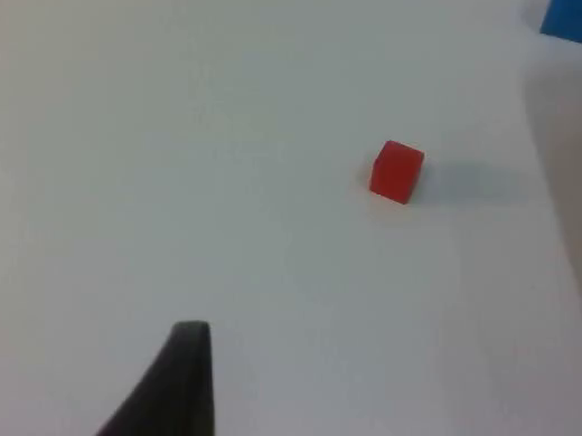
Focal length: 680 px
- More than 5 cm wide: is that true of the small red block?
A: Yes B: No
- B
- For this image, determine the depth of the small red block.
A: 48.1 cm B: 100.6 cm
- A
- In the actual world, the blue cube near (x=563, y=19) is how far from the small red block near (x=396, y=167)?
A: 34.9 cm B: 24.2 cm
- B
